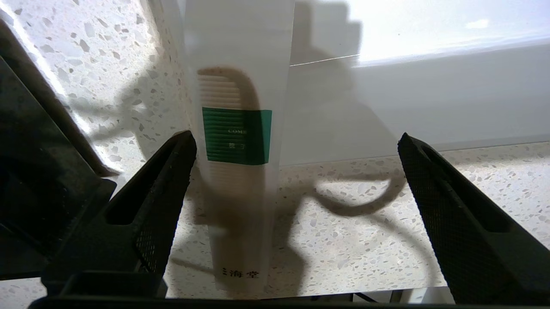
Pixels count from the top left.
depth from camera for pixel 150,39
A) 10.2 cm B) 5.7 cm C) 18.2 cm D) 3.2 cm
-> A
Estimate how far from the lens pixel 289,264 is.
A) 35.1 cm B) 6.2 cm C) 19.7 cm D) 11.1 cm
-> C
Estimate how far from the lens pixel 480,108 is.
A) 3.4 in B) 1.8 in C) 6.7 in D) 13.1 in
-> C
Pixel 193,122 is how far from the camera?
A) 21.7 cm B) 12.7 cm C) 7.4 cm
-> B
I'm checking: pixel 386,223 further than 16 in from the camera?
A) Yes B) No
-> B
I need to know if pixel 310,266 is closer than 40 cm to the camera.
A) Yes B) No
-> A
